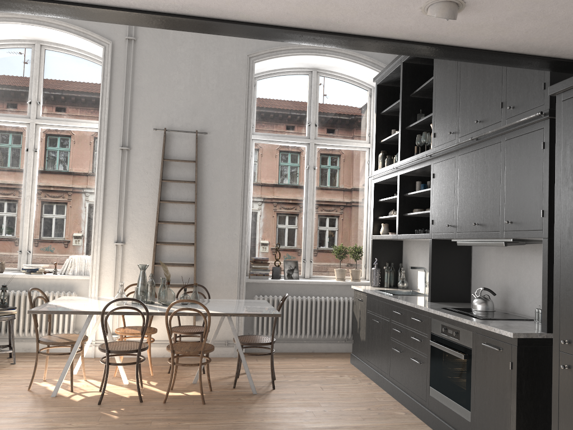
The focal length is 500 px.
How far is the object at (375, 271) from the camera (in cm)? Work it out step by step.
Edges: (376, 258), (375, 287)
True size ≈ 35.3 cm
Size in pixels = √((376 - 375)² + (287 - 258)²) = 29 px
Distance from the camera = focal length × true size / size in pixels = 500 × 35.3 / 29 = 608.6 cm
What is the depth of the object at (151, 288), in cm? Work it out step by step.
Edges: (151, 273), (150, 303)
True size ≈ 30.4 cm
Size in pixels = √((151 - 150)² + (303 - 273)²) = 30 px
Distance from the camera = focal length × true size / size in pixels = 500 × 30.4 / 30 = 506.7 cm
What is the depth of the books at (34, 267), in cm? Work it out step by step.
Edges: (22, 267), (43, 268)
True size ≈ 25.6 cm
Size in pixels = √((43 - 22)² + (268 - 267)²) = 21 px
Distance from the camera = focal length × true size / size in pixels = 500 × 25.6 / 21 = 609.5 cm
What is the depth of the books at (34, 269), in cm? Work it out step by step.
Edges: (21, 269), (44, 269)
True size ≈ 28.7 cm
Size in pixels = 44 - 21 = 23 px
Distance from the camera = focal length × true size / size in pixels = 500 × 28.7 / 23 = 623.9 cm
